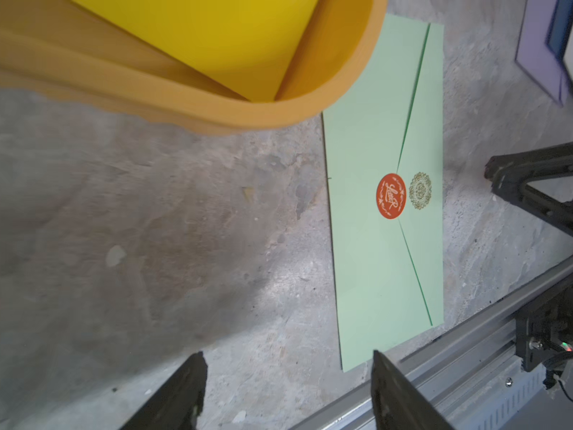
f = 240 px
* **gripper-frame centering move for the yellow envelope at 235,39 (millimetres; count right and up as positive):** (-26, 110)
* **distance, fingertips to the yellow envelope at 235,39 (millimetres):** 137
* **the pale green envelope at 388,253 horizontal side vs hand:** right
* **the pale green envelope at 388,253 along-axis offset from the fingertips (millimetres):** 85
